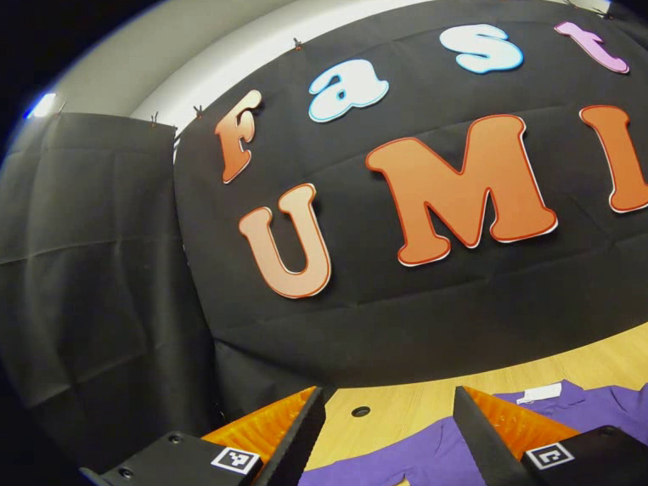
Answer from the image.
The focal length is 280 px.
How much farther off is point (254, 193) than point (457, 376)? 9.2 in.
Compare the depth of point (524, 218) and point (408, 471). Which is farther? Point (524, 218).
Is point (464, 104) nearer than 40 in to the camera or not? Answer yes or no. Yes.
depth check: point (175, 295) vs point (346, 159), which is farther Point (175, 295).
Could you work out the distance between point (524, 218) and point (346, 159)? 17.4 in.
